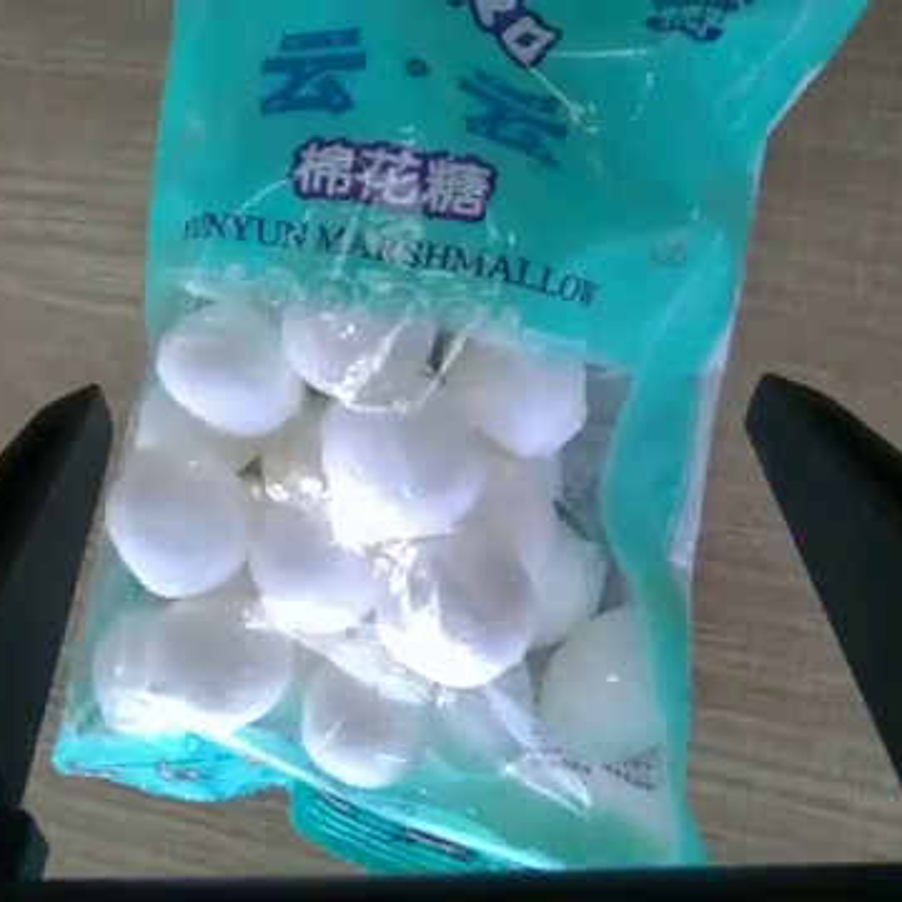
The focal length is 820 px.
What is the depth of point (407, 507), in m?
0.137
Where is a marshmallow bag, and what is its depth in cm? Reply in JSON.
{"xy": [404, 502], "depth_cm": 13.7}
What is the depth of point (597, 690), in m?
0.142
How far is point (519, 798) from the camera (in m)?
0.141
